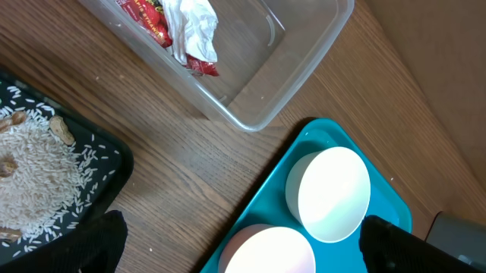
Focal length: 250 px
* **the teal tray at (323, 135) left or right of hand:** right
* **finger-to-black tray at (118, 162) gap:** 7.5 inches
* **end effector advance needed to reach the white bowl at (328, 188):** 8.1 inches
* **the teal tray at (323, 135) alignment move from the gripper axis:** right 4.4 inches, down 3.2 inches
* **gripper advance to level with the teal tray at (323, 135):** 9.7 inches
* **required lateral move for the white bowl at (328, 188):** right
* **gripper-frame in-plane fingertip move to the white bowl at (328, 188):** right 4.6 inches, down 5.6 inches
